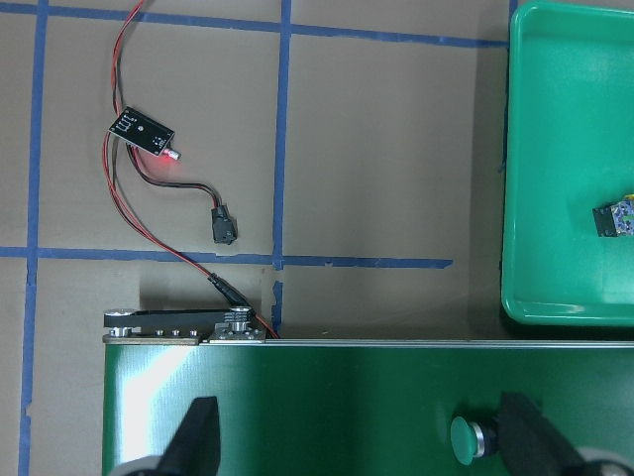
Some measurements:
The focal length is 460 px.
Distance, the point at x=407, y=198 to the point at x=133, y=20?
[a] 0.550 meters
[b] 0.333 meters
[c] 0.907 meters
b
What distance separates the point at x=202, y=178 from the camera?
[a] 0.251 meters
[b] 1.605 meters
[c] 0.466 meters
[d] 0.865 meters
c
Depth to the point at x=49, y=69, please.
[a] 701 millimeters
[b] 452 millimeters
b
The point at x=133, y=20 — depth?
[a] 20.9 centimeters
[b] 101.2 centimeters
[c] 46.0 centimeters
c
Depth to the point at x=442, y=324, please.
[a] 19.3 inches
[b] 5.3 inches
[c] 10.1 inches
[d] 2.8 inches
a
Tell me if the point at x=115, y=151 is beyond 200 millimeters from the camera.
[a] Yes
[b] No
a
